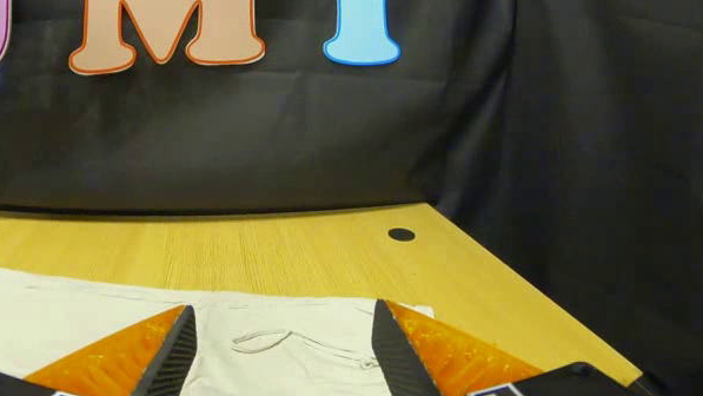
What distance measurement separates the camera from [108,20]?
47.5 centimetres

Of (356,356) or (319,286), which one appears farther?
(319,286)

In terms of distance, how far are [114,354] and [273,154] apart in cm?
64.0

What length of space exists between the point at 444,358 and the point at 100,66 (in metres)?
0.67

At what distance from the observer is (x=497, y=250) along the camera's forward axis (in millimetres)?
1101

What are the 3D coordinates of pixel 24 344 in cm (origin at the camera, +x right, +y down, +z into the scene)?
(-36.5, 22.1, 29.2)

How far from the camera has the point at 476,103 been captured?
92.7 centimetres

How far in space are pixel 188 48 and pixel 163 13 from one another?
8.8cm

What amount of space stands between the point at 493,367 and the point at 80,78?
0.70 m

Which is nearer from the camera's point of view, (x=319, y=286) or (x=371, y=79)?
(x=319, y=286)

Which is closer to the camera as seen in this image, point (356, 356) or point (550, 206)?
point (356, 356)

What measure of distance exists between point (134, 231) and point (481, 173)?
2.890 feet

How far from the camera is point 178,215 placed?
28.38 inches

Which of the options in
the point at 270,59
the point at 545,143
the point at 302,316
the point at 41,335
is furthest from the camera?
the point at 545,143

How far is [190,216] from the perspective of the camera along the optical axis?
2.388 feet

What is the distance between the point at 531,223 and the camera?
100.3 centimetres

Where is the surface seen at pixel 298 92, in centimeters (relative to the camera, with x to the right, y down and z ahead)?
(-9.7, -22.5, 69.0)

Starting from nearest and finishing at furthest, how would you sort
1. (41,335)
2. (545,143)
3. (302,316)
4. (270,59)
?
(41,335) < (302,316) < (270,59) < (545,143)

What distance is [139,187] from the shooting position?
64.2 centimetres

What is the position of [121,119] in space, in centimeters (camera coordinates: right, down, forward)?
(-40.2, -15.1, 56.9)

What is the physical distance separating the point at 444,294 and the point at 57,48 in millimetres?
791

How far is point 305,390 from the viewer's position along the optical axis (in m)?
0.36

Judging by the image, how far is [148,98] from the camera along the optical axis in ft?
1.88
